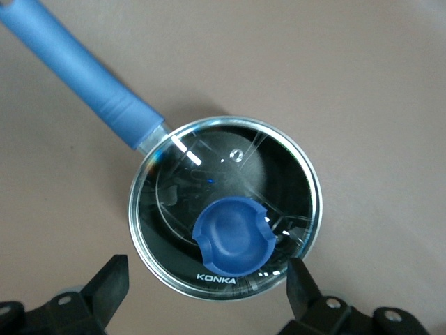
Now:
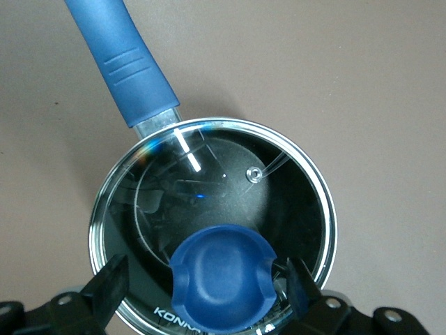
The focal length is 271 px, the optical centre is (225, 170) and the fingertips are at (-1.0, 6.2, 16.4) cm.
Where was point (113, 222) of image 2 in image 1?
[146, 223]
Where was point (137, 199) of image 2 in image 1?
[158, 198]
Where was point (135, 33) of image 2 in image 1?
[114, 81]
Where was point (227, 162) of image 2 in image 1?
[220, 149]
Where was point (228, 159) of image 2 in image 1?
[220, 146]
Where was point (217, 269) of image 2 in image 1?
[228, 231]
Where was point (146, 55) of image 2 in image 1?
[128, 92]
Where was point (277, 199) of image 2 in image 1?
[272, 165]
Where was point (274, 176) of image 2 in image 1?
[262, 148]
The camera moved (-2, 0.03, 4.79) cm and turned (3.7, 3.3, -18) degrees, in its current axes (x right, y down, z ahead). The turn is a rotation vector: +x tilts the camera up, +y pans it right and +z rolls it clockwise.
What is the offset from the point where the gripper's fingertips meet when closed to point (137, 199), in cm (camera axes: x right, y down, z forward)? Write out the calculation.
Same point in image 1: (158, 198)
Lens distortion: small
With the camera's turn undone = (158, 198) rotated by (-3.7, -3.3, 18) degrees = (133, 191)
Disparity in y = 191 − 199 = -8 px, too small to triangulate
Estimated depth ≈ 19.3 cm
Right of the camera = (x − centre x) × depth ÷ focal length = (137 − 225) × 19.3 ÷ 271 = -6.3 cm
Down from the camera = (y − centre y) × depth ÷ focal length = (199 − 170) × 19.3 ÷ 271 = 2.1 cm
From the fingertips = (right, down, depth) − fingertips = (-6.3, 2.1, 19.3) − (-1.0, 6.2, 16.4) = (-5.3, -4.1, 2.9) cm
Between the fingers? no
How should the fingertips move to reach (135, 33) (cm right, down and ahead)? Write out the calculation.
Same point in image 1: (114, 81)
Lens distortion: small
With the camera's turn undone = (114, 81) rotated by (-3.7, -3.3, 18) degrees = (129, 66)
Disparity in y = 66 − 33 = 33 px
Pixels from centre = 66 − 170 = -104 px
Depth = (focal length × move down − pixels from centre × move ahead) ÷ disparity = (271 × 0.03 − (-104) × 4.79) ÷ 33 = (8.13 − (-498.16)) ÷ 33 = 506.29 ÷ 33 = 15.3 cm
Right of the camera = (x − centre x) × depth ÷ focal length = (135 − 225) × 15.3 ÷ 271 = -5.1 cm
Down from the camera = (y − centre y) × depth ÷ focal length = (33 − 170) × 15.3 ÷ 271 = -7.7 cm
From the fingertips = (right, down, depth) − fingertips = (-5.1, -7.7, 15.3) − (-1.0, 6.2, 16.4) = (-4.1, -13.9, -1.1) cm
Between the fingers? no
